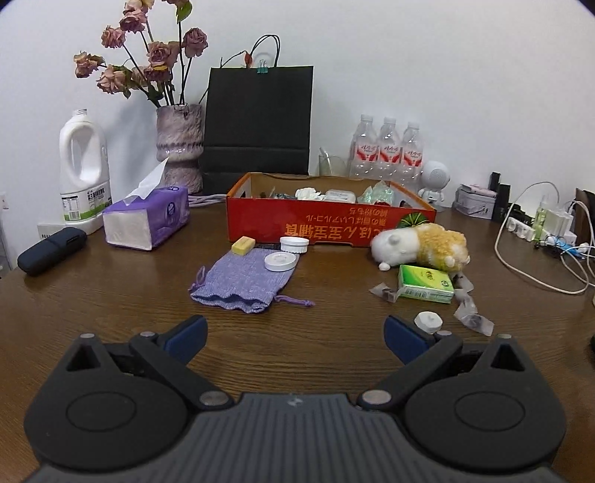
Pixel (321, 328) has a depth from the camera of 0.26 meters.
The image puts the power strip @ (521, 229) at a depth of 0.55 meters.
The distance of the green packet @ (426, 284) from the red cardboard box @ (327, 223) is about 0.17 meters.
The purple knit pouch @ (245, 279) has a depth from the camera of 0.32 meters.
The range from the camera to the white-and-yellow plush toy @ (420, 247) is 0.35 meters.
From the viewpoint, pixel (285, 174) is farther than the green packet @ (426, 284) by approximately 0.31 meters.
